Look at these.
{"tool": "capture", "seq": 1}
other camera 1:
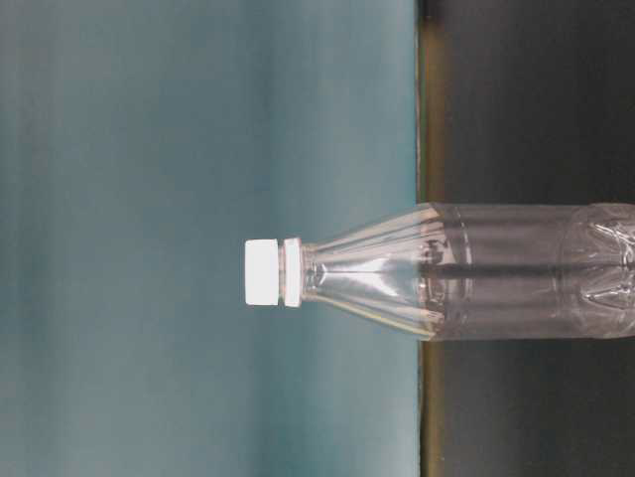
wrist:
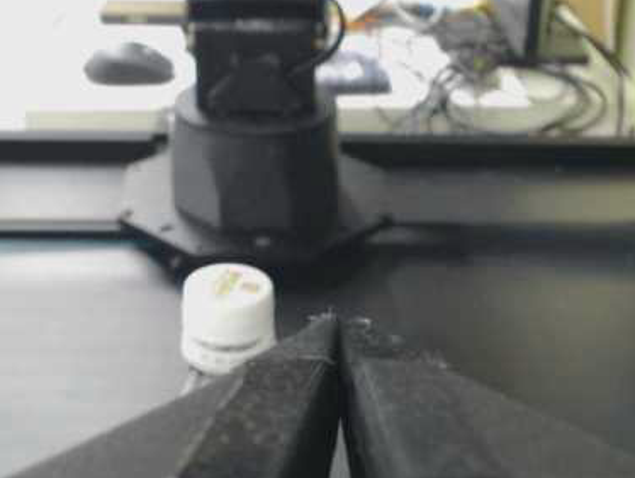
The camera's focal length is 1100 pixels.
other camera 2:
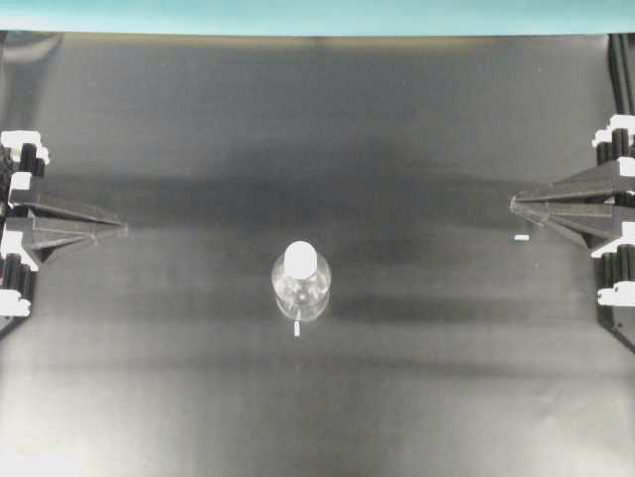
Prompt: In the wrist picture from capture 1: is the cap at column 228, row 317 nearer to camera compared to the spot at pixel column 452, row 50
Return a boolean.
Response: true

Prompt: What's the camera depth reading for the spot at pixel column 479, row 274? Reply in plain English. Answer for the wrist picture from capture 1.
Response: The depth at the spot at pixel column 479, row 274 is 0.742 m.

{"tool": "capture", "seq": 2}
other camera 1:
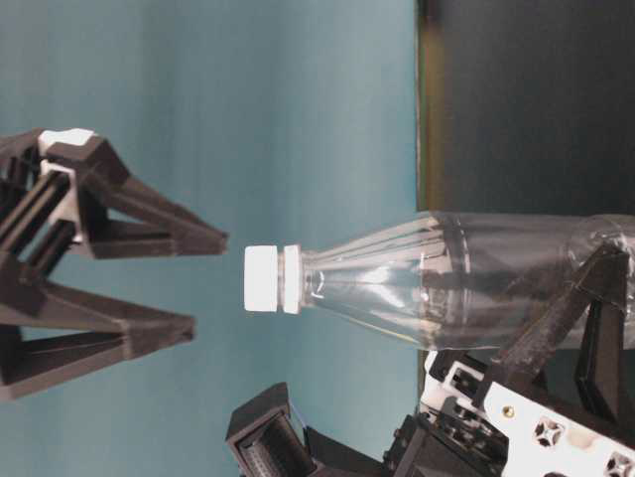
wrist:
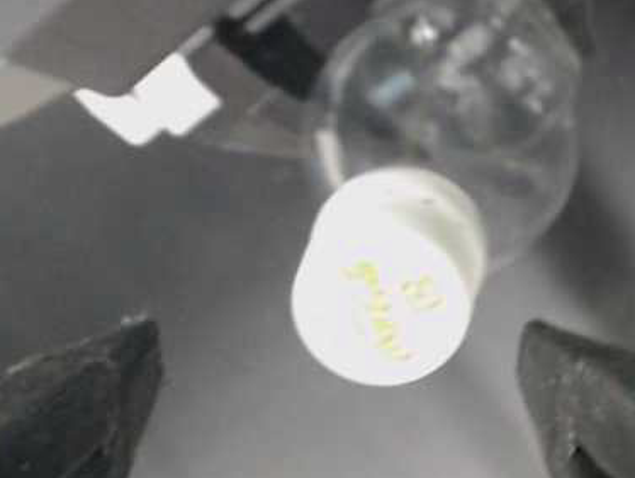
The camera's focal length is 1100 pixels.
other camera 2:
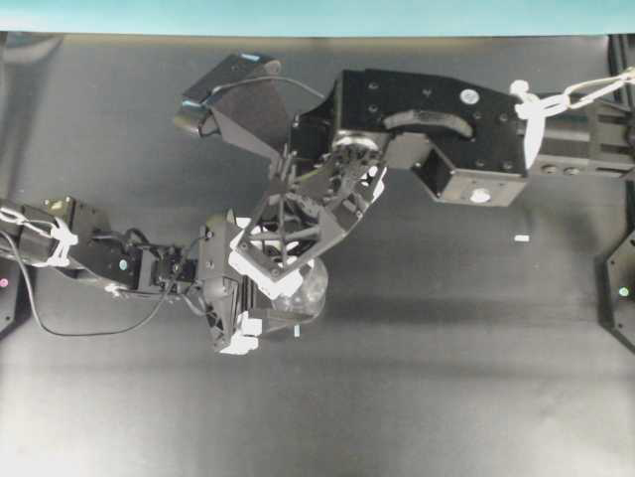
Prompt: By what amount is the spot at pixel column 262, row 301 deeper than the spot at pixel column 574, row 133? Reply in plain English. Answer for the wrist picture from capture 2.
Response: The spot at pixel column 262, row 301 is more remote from the camera than the spot at pixel column 574, row 133 by 0.168 m.

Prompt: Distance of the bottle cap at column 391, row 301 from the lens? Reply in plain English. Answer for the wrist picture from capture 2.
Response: By my estimate, the bottle cap at column 391, row 301 is 0.191 m from the camera.

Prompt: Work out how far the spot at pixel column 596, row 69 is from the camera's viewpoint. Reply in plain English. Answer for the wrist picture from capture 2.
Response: The spot at pixel column 596, row 69 has a depth from the camera of 0.365 m.

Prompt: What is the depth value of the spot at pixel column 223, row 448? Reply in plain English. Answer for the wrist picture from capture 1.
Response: In camera coordinates, the spot at pixel column 223, row 448 has a depth of 0.098 m.

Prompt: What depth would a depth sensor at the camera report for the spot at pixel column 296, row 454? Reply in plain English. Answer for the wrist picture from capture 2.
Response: The spot at pixel column 296, row 454 is at a depth of 0.461 m.

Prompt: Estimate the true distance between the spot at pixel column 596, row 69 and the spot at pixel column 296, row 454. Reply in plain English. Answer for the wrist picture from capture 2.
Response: The spot at pixel column 596, row 69 and the spot at pixel column 296, row 454 sit about 0.202 m from each other.

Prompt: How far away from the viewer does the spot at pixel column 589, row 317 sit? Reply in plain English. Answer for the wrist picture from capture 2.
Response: The spot at pixel column 589, row 317 lies at roughly 0.400 m from the camera.

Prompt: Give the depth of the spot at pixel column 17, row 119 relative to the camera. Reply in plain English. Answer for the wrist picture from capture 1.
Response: The depth at the spot at pixel column 17, row 119 is 1.056 m.

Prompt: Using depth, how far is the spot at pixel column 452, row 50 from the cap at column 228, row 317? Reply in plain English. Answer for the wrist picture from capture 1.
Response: Straight-line distance, the spot at pixel column 452, row 50 to the cap at column 228, row 317: 0.909 m.

